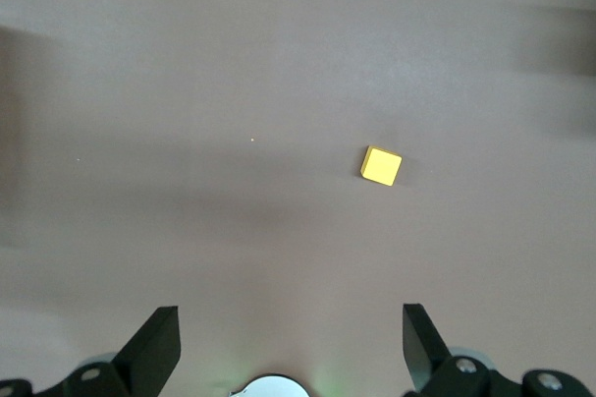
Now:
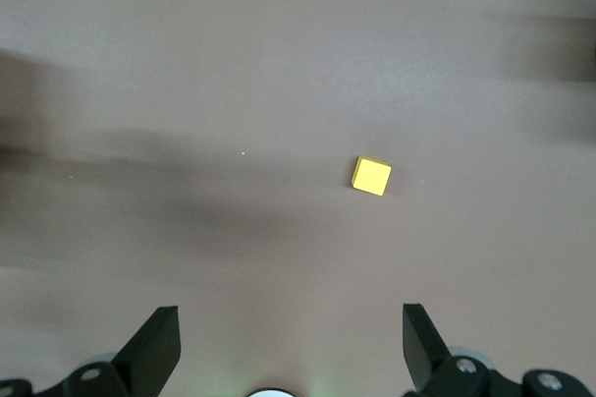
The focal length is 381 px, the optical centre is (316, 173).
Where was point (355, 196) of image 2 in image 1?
[365, 185]
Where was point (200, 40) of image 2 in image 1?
[212, 24]
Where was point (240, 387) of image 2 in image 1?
[243, 372]
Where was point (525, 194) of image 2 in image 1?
[535, 188]
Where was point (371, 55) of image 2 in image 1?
[385, 44]
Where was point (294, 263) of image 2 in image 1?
[300, 251]
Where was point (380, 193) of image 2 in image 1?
[390, 183]
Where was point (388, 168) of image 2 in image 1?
[398, 158]
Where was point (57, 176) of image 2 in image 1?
[65, 158]
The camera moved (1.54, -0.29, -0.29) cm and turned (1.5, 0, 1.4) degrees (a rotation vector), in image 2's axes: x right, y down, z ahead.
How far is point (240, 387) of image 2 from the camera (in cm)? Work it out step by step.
Same point in image 1: (243, 372)
Lens distortion: small
With the camera's turn undone = (243, 372) rotated by (-1.5, 0, -1.4) degrees = (247, 387)
Shift in x = 247 − 240 = 7 px, too small to triangulate
Depth ≈ 73.3 cm
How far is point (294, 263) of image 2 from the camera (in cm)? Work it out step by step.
Same point in image 1: (300, 251)
Lens distortion: small
With the camera's turn undone = (300, 251) rotated by (-1.5, 0, -1.4) degrees = (302, 262)
Shift in x = 302 − 294 = 8 px, too small to triangulate
Depth ≈ 68.7 cm
